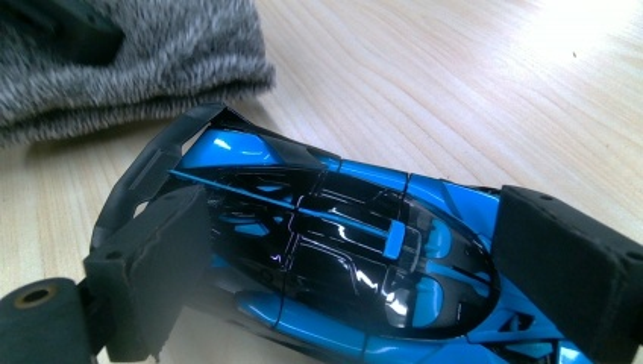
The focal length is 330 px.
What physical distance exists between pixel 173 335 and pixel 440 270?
0.296 ft

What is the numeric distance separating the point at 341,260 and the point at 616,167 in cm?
13.5

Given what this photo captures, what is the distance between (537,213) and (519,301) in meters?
0.032

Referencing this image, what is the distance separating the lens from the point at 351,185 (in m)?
0.104

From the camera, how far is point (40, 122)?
140 millimetres

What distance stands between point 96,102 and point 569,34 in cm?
25.6

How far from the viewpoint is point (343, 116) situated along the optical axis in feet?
0.546

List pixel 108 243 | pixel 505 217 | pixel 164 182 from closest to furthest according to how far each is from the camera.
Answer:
pixel 108 243, pixel 505 217, pixel 164 182

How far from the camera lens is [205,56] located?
0.460 feet

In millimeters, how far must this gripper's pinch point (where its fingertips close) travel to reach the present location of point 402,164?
48

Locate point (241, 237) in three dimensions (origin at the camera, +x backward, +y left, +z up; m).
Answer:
(-0.098, 0.023, -0.016)

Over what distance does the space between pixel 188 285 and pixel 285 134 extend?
0.332 feet

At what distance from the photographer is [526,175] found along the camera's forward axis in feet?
0.462

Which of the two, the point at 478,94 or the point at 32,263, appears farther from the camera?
the point at 478,94

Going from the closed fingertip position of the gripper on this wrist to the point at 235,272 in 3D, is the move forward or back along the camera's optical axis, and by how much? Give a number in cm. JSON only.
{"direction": "back", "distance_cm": 1.8}

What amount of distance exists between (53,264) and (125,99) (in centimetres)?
7.2

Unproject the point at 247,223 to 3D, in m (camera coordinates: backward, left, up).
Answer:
(-0.099, 0.022, -0.012)

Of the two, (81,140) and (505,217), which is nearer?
(505,217)

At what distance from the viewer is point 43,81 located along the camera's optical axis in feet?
0.421

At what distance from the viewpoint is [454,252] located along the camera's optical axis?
9.7cm

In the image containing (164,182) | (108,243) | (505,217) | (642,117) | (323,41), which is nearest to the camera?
(108,243)

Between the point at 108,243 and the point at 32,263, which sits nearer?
the point at 108,243

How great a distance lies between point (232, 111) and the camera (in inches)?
4.92

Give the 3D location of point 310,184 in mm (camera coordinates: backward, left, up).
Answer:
(-103, 3, 0)

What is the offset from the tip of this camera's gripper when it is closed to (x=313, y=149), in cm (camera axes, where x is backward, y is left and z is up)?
(-0.9, 1.2, 2.0)

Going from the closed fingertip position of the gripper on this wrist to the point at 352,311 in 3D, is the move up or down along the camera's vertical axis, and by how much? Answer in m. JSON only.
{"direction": "down", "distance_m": 0.026}

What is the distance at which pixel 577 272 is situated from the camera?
0.205ft
